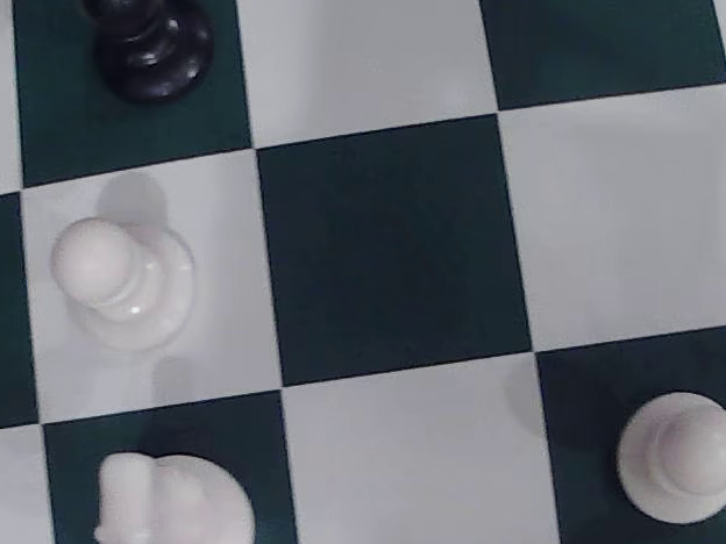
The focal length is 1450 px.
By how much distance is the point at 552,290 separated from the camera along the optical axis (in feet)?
0.687

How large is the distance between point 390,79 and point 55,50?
5.4 cm

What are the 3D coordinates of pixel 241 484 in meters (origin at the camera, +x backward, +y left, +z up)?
(-0.208, 0.018, -0.031)

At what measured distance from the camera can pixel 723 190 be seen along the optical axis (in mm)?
210

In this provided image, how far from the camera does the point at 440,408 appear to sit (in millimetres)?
208

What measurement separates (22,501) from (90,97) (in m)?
0.064

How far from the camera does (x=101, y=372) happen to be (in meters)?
0.213

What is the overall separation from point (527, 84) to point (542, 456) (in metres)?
0.056

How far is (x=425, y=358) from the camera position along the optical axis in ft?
0.686

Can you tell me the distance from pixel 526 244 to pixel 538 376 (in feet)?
0.064

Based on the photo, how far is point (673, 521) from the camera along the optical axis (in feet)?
0.660

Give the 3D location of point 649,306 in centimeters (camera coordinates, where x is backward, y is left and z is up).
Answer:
(-20.8, -4.2, -0.5)

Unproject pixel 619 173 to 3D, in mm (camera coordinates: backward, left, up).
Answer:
(-212, -38, 15)

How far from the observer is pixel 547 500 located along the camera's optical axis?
8.03 inches

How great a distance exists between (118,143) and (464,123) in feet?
0.174

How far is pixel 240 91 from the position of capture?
21.9cm

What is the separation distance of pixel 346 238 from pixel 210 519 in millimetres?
47

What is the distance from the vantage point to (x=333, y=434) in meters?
0.208
